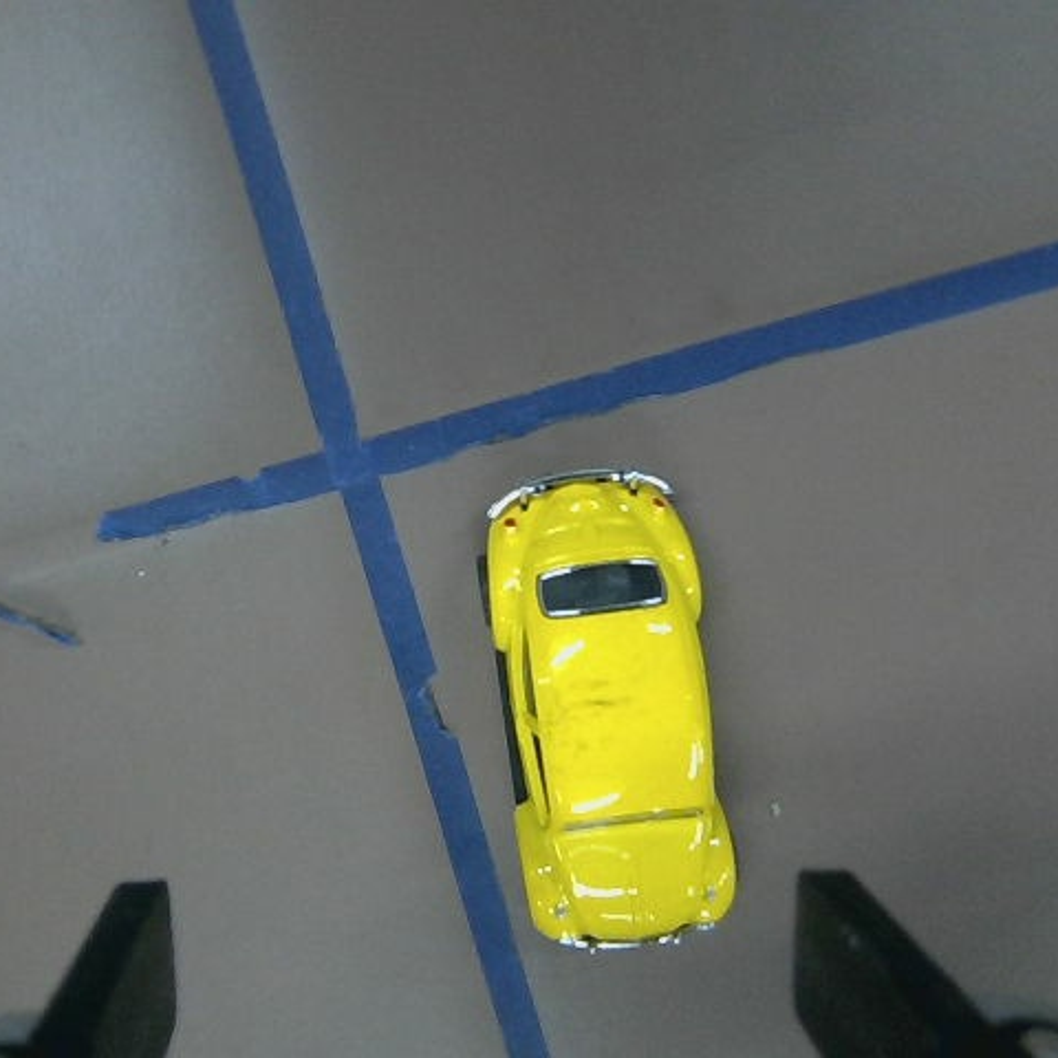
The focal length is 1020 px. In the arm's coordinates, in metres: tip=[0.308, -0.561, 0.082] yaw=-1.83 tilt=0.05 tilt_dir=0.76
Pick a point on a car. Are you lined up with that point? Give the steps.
Car: pixel (589, 574)
Spot straight below the gripper: (467, 744)
Offset right in the picture ~ 0.025 m
Offset up in the picture ~ 0.045 m
Picture right, in the arm's axes = (cos(yaw), sin(yaw)) = (cos(-1.83), sin(-1.83)) = (-0.256, -0.967)
Picture up, in the arm's axes = (-sin(yaw), cos(yaw)) = (0.967, -0.256)
Move = offset right * picture right + offset up * picture up = 0.025 * (-0.256, -0.967) + 0.045 * (0.967, -0.256) = (0.037, -0.036) m
New position = tip + move = (0.308, -0.561) + (0.037, -0.036) = (0.345, -0.597) m
Length of the move = sqrt(0.037**2 + (-0.036)**2) = 0.052 m
Lined up (within 0.02 m)? 0.052 >= 0.02, so no
